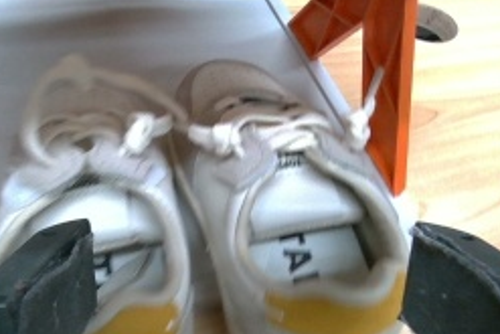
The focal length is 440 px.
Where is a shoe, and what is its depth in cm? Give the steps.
Location: (292, 211)
Opposite edges: (209, 246), (386, 204)
Apparent size = √((386 − 209)² + (246 − 204)²) = 182 px
Actual size ≈ 6.2 cm
Depth = focal length × actual size ÷ apparent size = 440 × 6.2 ÷ 182 = 15.0 cm
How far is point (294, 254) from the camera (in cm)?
15.8
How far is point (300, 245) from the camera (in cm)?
15.9
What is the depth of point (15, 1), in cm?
28.8
